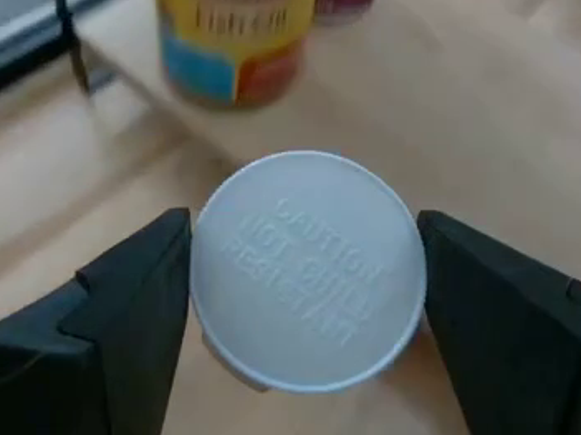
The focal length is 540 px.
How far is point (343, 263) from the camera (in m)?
0.100
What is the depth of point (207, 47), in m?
0.221
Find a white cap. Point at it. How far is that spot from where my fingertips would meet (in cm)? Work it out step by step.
Where the fingertips would meet: pixel (314, 236), depth ≈ 11.0 cm
White cap: pixel (307, 247), depth ≈ 10.2 cm
Forward = object depth − fingertip depth = 10.2 − 11.0 = -0.8 cm
Right of the fingertips ≈ -0.2 cm
Down from the fingertips ≈ 0.1 cm
Total distance = √(forward² + right² + down²) = √((-0.8)² + (-0.2)² + 0.1²) = 0.8 cm
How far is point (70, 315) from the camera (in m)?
0.064
